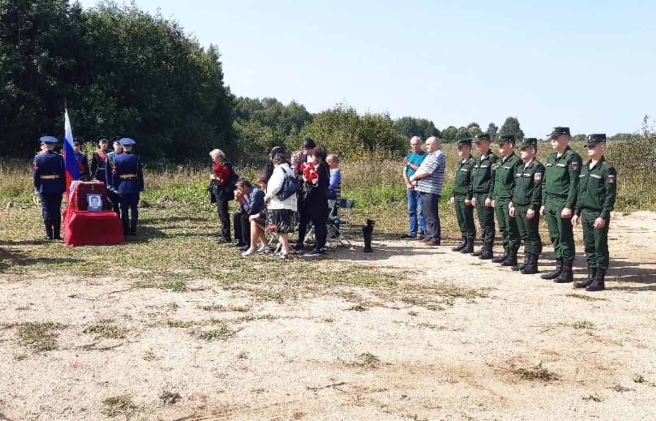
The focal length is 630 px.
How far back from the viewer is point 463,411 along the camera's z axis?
4.26 m

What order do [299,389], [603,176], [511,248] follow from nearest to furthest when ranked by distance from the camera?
[299,389]
[603,176]
[511,248]

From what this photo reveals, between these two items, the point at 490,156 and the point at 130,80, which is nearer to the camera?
the point at 490,156

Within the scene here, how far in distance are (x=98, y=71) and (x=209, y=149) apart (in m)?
8.60

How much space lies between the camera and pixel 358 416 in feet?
13.7

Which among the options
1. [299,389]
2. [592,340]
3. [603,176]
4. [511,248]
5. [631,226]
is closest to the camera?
[299,389]

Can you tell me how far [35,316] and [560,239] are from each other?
20.8ft

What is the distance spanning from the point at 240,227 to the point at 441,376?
21.7 ft

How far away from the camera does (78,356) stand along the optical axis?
208 inches

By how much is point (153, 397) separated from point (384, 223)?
10.6 meters

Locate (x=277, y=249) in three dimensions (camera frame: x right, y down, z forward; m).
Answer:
(-0.81, 0.63, 10.23)

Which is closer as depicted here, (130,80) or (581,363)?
(581,363)

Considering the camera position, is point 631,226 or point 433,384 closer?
point 433,384

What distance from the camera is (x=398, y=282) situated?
837 centimetres

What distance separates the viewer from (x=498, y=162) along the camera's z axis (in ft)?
31.1

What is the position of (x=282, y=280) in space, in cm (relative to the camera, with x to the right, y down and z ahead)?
(-60, 93, 834)

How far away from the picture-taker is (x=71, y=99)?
108 feet

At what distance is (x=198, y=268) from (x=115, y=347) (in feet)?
11.7

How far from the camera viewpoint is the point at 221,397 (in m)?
4.51

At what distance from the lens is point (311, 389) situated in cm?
463

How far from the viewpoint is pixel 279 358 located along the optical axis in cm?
528

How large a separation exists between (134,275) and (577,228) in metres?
9.98

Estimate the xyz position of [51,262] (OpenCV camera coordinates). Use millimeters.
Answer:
(-4124, 779, 9422)
